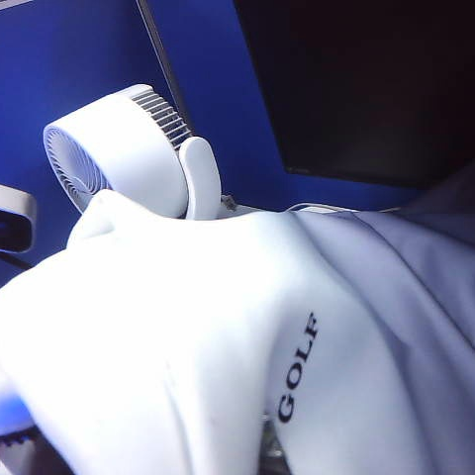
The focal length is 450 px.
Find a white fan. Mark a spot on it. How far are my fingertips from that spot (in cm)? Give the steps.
Where the fingertips would meet: pixel (237, 411), depth ≈ 9.6 cm
White fan: pixel (128, 143), depth ≈ 60.9 cm
Forward = object depth − fingertip depth = 60.9 − 9.6 = 51.3 cm
Right of the fingertips ≈ -19.6 cm
Down from the fingertips ≈ -16.2 cm
Straight-line distance = √(forward² + right² + down²) = √(51.3² + (-19.6)² + (-16.2)²) = 57.3 cm
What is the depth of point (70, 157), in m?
0.643
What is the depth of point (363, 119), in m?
0.432
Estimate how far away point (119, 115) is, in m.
0.631
